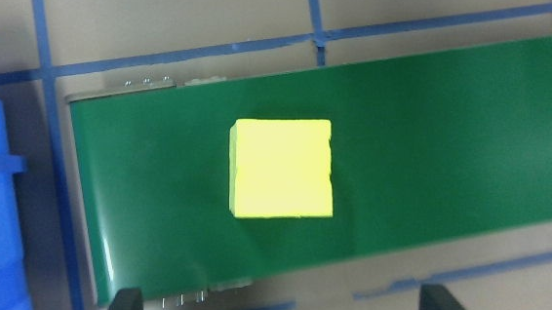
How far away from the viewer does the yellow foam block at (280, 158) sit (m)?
0.316 m
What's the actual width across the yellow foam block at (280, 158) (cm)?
7.0 cm
